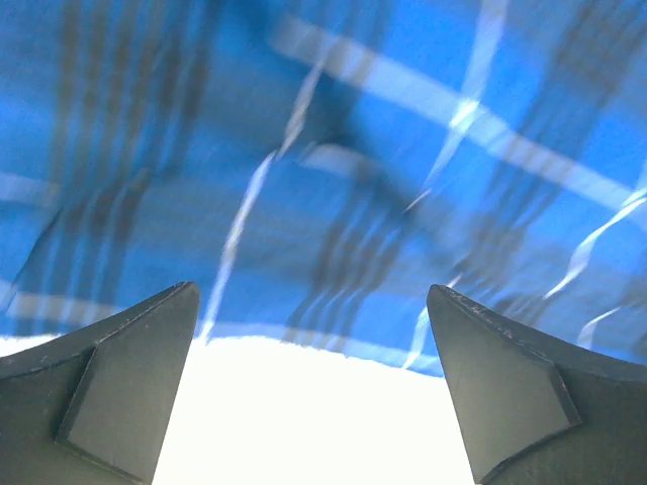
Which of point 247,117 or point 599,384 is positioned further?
point 247,117

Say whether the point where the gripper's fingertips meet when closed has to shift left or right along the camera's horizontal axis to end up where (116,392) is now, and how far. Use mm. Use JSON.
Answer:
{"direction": "left", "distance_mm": 45}

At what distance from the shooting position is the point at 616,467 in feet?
0.20

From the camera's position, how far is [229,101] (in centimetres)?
16.5

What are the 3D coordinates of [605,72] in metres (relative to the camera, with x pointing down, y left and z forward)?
(-0.078, -0.129, 0.175)

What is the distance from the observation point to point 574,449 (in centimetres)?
6.6

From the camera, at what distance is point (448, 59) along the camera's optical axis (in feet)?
0.53

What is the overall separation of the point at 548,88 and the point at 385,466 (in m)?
0.30

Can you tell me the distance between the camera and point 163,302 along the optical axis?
120mm

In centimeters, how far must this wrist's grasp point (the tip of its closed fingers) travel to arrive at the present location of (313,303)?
6.6

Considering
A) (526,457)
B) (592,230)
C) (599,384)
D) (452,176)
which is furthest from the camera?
(592,230)

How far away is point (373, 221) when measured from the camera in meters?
0.20

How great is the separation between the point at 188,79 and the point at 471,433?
0.533 feet

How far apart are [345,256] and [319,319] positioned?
42mm

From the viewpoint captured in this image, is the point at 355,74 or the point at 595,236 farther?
the point at 595,236

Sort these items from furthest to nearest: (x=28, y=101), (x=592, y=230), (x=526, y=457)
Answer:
(x=592, y=230) → (x=28, y=101) → (x=526, y=457)

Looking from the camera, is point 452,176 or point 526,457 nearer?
point 526,457

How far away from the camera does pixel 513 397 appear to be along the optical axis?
87mm

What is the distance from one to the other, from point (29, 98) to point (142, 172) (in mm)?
48

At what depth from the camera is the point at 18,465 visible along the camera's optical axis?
65mm

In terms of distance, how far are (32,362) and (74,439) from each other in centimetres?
1.7

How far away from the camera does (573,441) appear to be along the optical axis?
0.07 meters

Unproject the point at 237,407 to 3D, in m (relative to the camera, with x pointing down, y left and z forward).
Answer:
(0.111, 0.054, 0.272)

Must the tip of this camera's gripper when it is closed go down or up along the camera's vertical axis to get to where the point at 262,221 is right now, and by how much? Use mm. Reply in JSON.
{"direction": "up", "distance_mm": 30}

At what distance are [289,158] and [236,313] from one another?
3.38 inches

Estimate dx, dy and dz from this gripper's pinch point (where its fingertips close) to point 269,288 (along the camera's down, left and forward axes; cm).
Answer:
(0.4, 2.2, 5.5)

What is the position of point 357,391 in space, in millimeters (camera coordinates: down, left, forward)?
(102, -29, 279)
